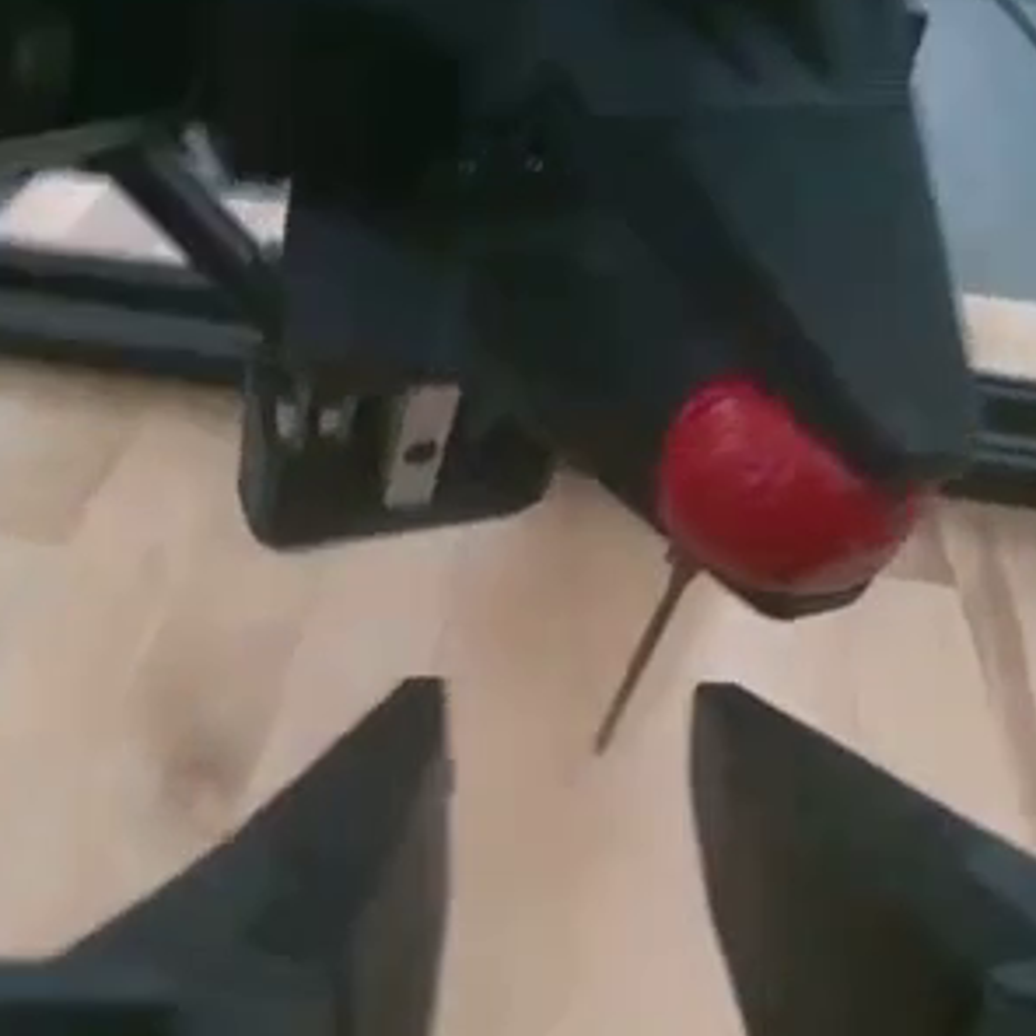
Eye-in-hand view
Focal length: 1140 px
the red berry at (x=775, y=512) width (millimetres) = 15
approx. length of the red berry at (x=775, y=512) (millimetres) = 22
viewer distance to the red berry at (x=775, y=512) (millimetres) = 98
